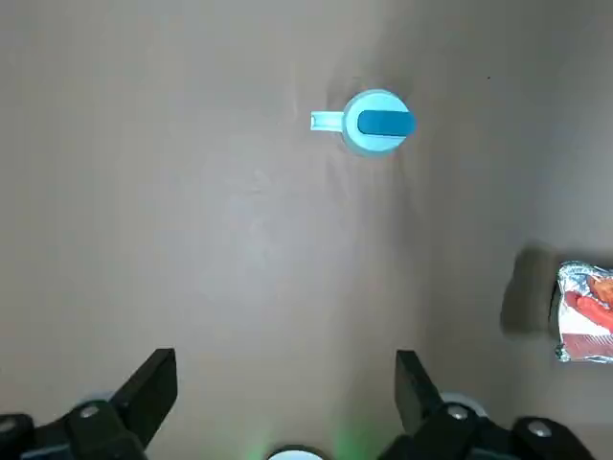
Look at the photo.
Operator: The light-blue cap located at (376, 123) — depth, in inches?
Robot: I'd say 13.4 inches.
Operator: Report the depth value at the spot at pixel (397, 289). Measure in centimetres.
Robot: Roughly 59.4 centimetres.
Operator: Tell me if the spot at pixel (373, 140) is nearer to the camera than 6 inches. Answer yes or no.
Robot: no
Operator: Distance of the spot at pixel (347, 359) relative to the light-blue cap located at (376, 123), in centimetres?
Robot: approx 43.0 centimetres
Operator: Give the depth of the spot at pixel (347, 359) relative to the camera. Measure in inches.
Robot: About 24.9 inches from the camera.
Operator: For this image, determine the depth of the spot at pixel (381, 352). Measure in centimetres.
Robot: It's about 62.4 centimetres away.
